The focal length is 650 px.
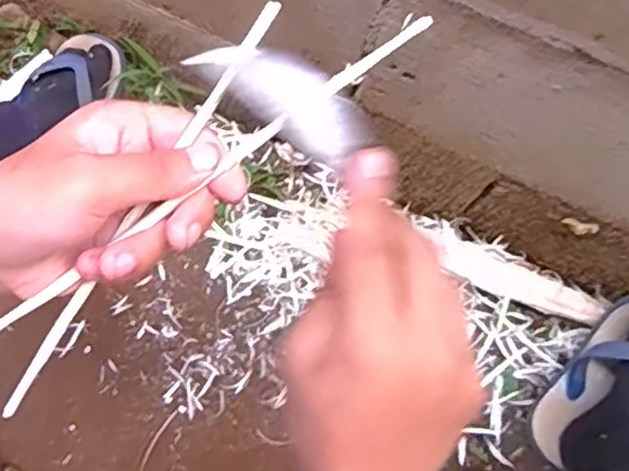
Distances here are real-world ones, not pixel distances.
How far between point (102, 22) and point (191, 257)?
0.306 metres

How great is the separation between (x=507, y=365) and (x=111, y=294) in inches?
17.76

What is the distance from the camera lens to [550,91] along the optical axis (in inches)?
19.65

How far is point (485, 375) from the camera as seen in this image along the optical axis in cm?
77.7

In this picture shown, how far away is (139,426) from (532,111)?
1.656 ft

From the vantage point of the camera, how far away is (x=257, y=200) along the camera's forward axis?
2.655 ft

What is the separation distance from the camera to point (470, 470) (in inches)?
29.70

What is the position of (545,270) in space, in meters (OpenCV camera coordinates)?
(0.253, 0.035, 0.795)

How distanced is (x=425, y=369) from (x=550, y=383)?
0.551 m

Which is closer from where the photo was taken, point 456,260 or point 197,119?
point 197,119

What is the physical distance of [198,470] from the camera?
719 millimetres

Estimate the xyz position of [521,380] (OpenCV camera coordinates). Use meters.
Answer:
(0.220, 0.155, 0.786)

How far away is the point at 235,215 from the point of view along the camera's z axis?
799mm

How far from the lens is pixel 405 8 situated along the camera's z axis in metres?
0.479

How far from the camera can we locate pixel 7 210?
23.8 centimetres

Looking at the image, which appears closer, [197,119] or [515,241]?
[197,119]

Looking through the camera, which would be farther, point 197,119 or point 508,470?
point 508,470

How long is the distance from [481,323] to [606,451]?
0.547ft

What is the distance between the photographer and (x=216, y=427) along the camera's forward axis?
73.4 cm

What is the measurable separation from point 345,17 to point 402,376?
343 millimetres

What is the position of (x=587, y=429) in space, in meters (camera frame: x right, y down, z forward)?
(0.266, 0.190, 0.731)
